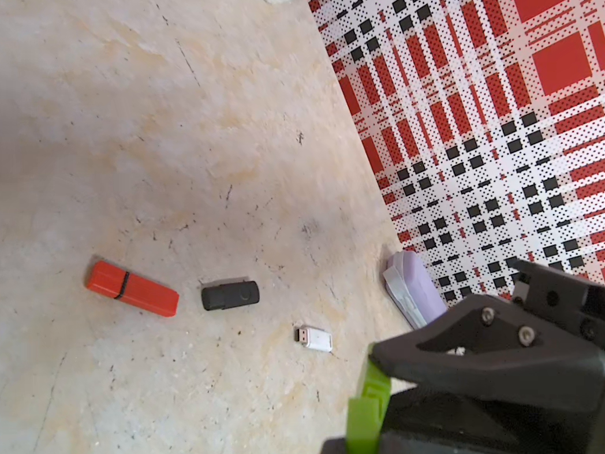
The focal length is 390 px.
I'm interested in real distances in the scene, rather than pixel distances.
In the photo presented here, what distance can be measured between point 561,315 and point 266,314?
0.260 metres

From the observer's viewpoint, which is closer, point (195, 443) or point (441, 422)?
point (441, 422)

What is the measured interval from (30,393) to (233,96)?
0.300 m

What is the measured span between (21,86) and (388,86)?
0.585 metres

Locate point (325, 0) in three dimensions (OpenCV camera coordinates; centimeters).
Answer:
(4.9, -39.3, 73.5)

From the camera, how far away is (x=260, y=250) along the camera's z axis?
15.20 inches

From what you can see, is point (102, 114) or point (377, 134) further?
point (377, 134)

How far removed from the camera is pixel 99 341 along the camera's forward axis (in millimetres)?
250

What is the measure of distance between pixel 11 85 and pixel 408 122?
1.955 feet

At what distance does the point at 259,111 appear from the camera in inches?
17.87

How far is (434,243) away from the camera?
0.747 m

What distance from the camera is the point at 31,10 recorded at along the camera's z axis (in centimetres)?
28.3

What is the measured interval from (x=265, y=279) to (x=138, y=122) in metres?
0.161

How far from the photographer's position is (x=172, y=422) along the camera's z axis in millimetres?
267

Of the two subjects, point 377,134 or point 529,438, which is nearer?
point 529,438

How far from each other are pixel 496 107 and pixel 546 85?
0.081 m

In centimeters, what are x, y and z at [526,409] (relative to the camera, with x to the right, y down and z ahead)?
(9.3, 7.1, 14.7)

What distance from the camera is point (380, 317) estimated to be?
0.540 metres

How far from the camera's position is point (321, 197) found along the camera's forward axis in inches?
20.14

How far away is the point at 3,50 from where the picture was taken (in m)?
0.261

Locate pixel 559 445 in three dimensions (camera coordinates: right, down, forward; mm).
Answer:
(99, 79, 134)

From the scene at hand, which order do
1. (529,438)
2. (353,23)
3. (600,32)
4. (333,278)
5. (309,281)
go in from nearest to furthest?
(529,438) < (309,281) < (333,278) < (600,32) < (353,23)

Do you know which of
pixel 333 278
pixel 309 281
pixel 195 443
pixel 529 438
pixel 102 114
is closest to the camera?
pixel 529 438
